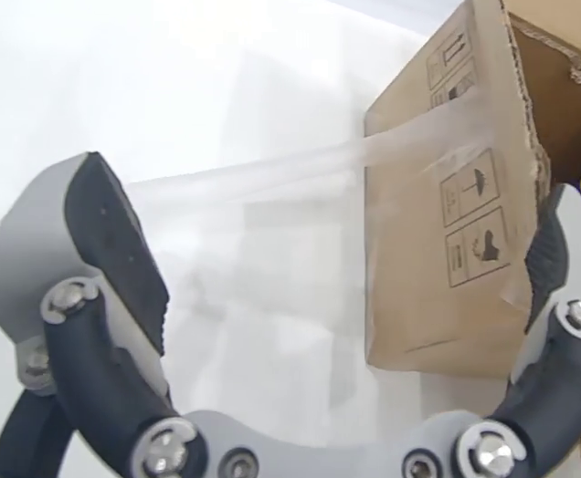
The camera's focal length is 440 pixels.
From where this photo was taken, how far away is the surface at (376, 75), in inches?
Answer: It's about 18.0 in away.
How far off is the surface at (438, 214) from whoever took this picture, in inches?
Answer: Roughly 11.0 in from the viewpoint.
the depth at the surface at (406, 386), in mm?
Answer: Roughly 340 mm from the viewpoint.
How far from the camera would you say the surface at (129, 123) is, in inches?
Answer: It's about 13.1 in away.
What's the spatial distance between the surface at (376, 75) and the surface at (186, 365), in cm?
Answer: Somewhere around 34.5 cm.
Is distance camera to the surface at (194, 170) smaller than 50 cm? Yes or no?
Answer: Yes
